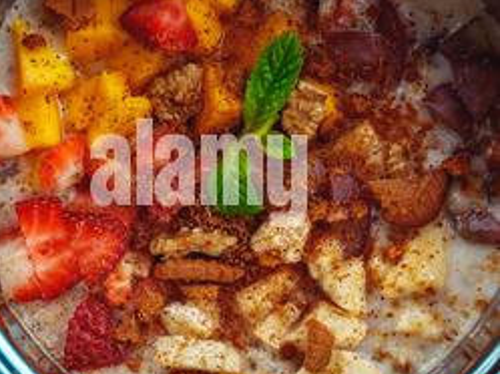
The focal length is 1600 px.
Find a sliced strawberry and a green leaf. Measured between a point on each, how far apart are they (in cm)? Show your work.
Sliced strawberry: at (49, 244), depth: about 41.4 cm
Green leaf: at (272, 83), depth: about 40.0 cm
Offset across the image: about 7.0 cm
Depth offset = 41.4 - 40.0 = 1.4 cm
Total distance = sqrt(offset across the image^2 + depth offset^2) = sqrt(7.0^2 + 1.4^2) = 7.1 cm
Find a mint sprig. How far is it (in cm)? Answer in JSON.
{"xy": [260, 123], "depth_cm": 40.7}
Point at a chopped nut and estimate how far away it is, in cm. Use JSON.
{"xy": [197, 270], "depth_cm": 41.2}
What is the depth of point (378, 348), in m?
0.42
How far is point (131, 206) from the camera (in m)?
0.41
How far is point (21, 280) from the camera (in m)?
0.42
